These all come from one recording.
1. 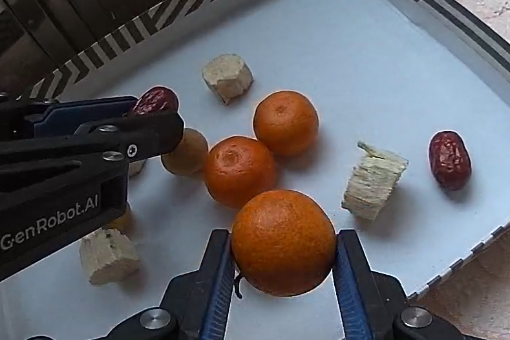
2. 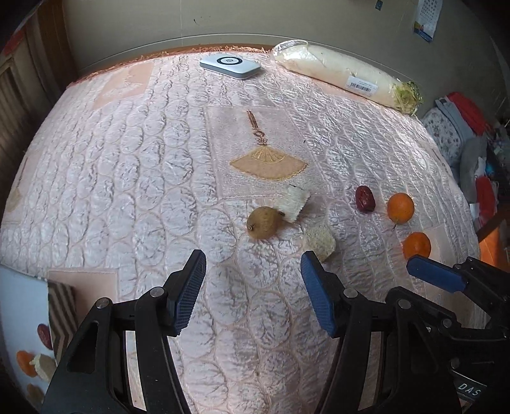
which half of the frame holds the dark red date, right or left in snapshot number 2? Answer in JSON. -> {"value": "right"}
